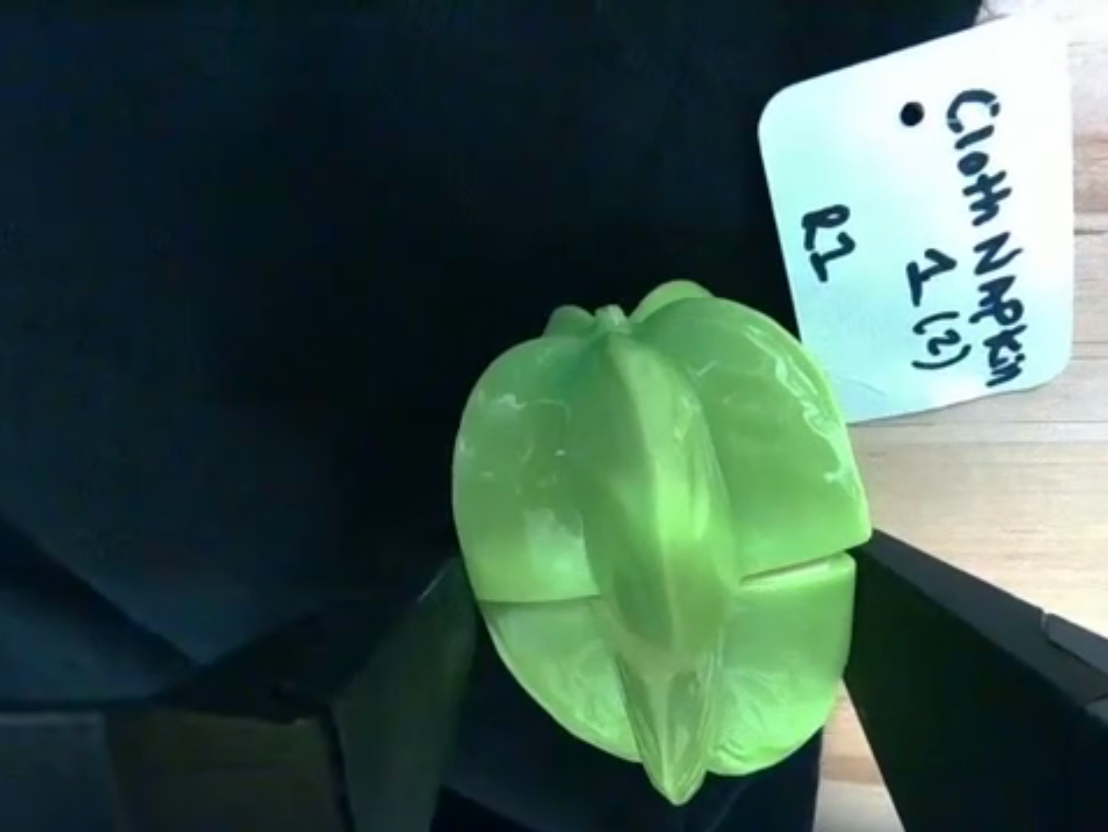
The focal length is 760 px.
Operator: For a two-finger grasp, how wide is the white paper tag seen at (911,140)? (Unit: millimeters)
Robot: 37 mm or so.
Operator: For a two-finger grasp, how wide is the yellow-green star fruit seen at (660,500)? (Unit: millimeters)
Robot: 50 mm or so.
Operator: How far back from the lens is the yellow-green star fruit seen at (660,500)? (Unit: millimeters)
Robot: Maybe 83 mm.
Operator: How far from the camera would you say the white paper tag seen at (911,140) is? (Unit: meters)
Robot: The depth is 0.093 m.
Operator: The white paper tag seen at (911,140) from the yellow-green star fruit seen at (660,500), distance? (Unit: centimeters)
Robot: I'd say 5.5 cm.
